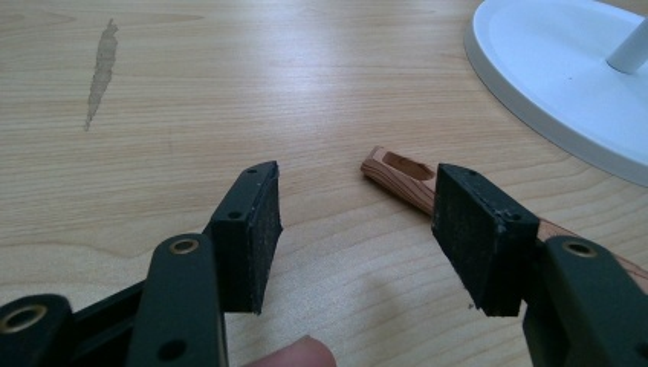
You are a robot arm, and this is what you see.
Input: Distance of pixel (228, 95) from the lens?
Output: Approximately 17.3 centimeters
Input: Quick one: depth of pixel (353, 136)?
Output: Approximately 16.7 centimeters
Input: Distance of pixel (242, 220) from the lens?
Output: Approximately 7.1 centimeters
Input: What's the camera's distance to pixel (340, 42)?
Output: Approximately 21.7 centimeters
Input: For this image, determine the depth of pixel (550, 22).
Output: Approximately 25.9 centimeters
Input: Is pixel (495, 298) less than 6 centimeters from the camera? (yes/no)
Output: No
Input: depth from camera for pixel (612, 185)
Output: Approximately 17.2 centimeters
